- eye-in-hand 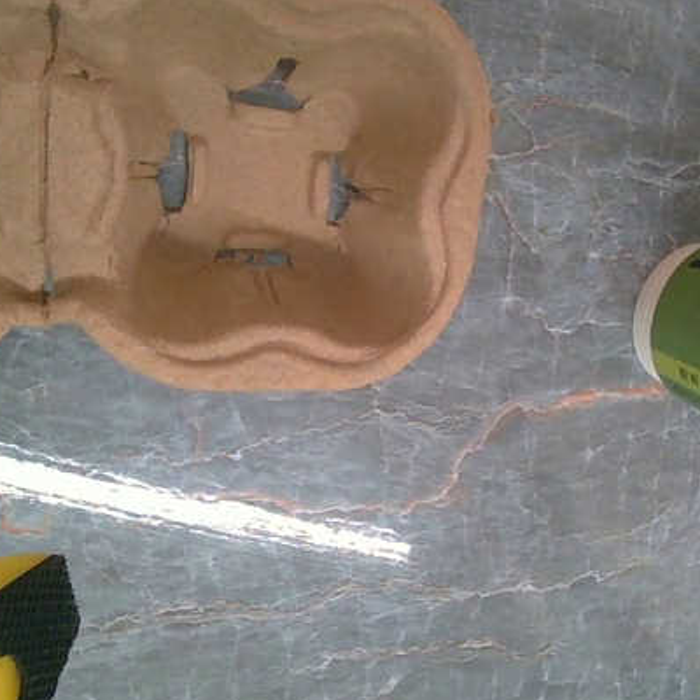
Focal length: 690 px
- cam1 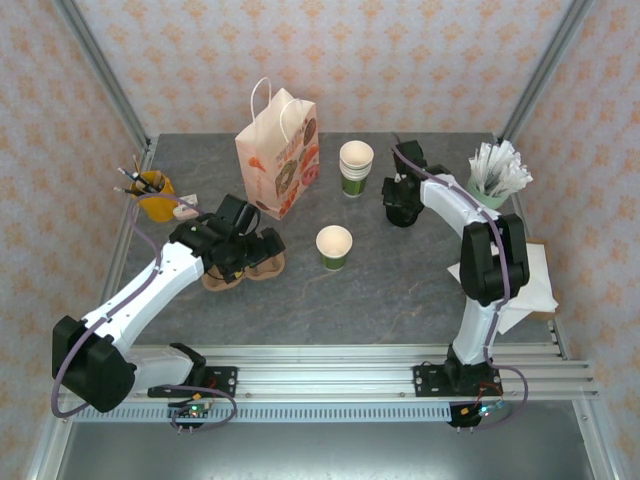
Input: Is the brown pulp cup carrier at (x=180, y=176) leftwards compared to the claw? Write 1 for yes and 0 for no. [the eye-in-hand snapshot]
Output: 1
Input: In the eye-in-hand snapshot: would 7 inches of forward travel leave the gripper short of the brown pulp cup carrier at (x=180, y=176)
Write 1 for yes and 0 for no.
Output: 0
